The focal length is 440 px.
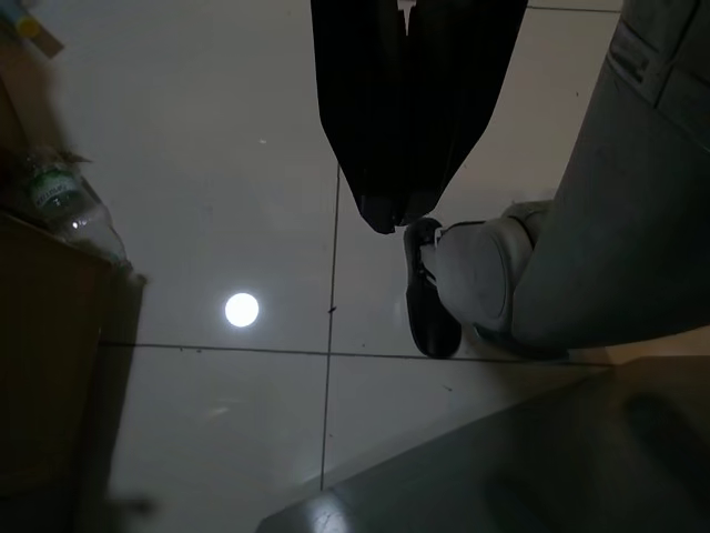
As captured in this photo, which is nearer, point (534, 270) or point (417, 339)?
point (534, 270)

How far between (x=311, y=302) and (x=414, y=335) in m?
0.148

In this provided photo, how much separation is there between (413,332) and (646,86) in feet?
1.641

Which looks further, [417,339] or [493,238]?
[417,339]

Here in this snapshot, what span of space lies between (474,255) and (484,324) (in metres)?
0.048

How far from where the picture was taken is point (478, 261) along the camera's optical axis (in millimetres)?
264

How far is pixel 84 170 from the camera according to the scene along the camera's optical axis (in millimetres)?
610

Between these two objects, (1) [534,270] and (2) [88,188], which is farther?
(2) [88,188]

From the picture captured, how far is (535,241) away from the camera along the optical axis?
0.228 meters

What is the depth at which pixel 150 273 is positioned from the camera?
595 millimetres

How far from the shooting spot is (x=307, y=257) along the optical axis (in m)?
0.616

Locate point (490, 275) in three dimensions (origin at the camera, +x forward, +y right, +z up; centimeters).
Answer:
(25.0, 7.9, -0.1)

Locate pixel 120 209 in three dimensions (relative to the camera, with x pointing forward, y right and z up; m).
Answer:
(0.604, -0.325, 0.090)

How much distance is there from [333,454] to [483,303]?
1.257 ft

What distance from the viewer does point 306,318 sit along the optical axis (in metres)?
0.600

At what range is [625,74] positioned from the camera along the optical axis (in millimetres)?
114

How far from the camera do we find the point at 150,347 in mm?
576

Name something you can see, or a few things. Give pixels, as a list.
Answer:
- clear plastic water bottle (67,205)
- brown cardboard box (46,343)
